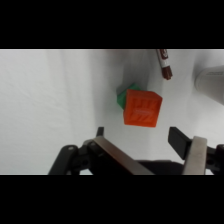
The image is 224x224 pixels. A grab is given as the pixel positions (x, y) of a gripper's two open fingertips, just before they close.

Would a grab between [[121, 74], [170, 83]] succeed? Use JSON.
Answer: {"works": false, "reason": "misses"}

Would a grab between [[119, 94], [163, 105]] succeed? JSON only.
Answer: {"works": true}

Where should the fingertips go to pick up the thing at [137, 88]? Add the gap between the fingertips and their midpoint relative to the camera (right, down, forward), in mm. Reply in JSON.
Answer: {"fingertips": [[139, 127], [154, 85]], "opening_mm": 86, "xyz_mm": [66, -11, 234]}

